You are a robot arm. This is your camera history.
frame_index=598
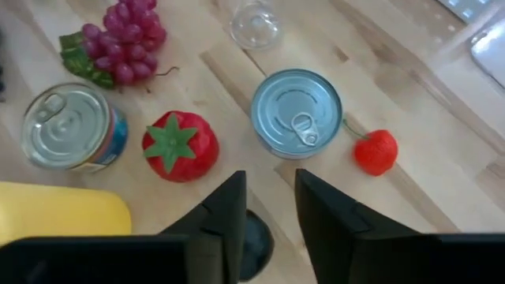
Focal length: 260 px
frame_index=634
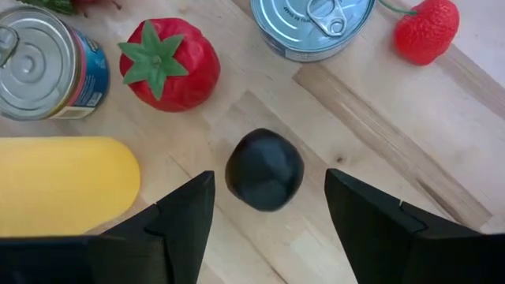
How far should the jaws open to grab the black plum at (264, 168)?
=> 4.9 cm
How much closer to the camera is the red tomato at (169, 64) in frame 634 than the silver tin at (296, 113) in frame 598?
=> 8.2 cm
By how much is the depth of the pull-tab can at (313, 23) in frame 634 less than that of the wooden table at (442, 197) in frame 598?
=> 7.1 cm
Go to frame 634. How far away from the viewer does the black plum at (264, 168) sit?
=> 16.1 cm
